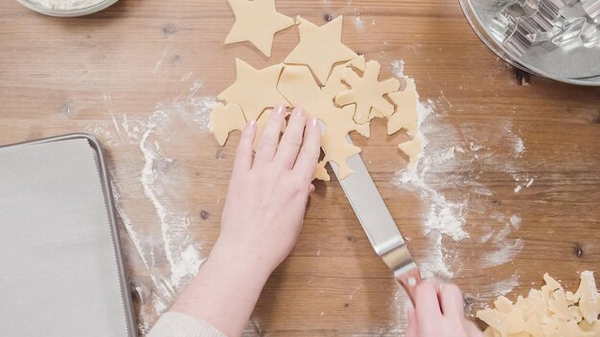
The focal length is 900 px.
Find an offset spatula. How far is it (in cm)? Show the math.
Position in the image: (378, 223)
Edge pixels: (347, 137), (412, 302)
Apparent size = sqrt((412 - 347)^2 + (302 - 137)^2) = 177 px
True size ≈ 20.4 cm
Depth = focal length * true size / apparent size = 900 * 20.4 / 177 = 103.7 cm
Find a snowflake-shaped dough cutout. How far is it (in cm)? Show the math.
Position in the image: (367, 92)
Edge pixels: (342, 75), (393, 109)
Apparent size = sqrt((393 - 342)^2 + (109 - 75)^2) = 61 px
True size ≈ 7.3 cm
Depth = focal length * true size / apparent size = 900 * 7.3 / 61 = 107.7 cm
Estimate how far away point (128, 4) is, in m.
1.071
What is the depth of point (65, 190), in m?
1.046
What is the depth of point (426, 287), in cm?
101.0
